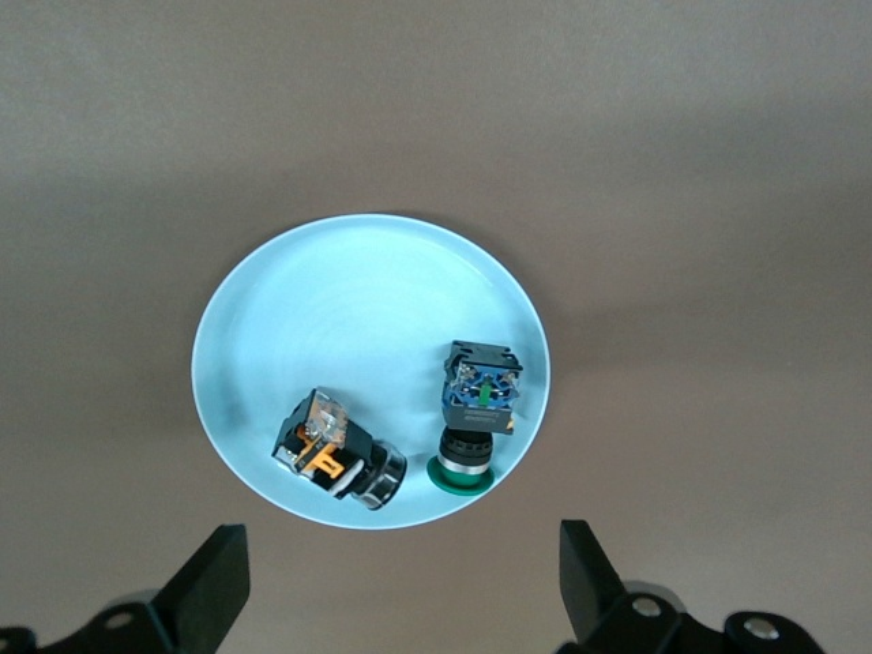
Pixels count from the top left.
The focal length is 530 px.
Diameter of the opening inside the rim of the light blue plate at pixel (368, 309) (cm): 18
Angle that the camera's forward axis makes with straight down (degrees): 22
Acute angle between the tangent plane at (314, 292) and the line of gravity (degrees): 87
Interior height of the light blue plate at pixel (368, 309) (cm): 2
